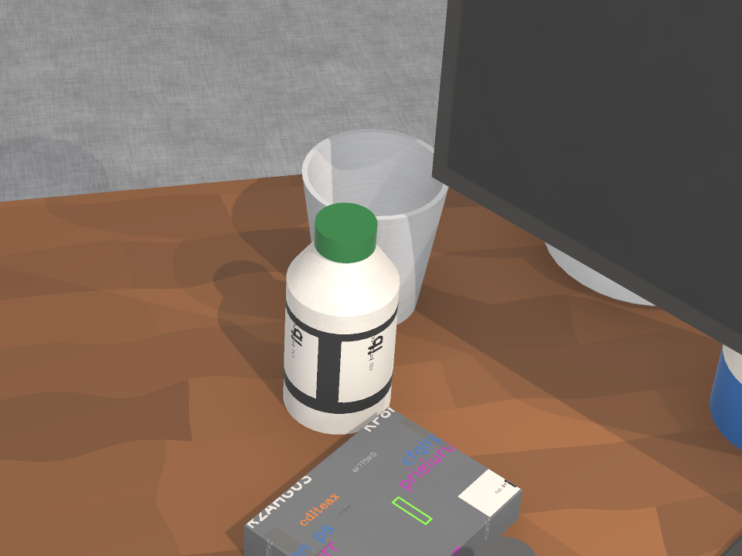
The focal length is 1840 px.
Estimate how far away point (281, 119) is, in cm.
239.6
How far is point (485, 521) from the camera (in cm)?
86.5
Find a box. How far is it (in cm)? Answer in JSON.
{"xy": [387, 500], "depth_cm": 87.2}
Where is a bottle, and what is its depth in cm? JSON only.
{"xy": [340, 324], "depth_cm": 88.4}
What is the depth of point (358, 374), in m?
0.908
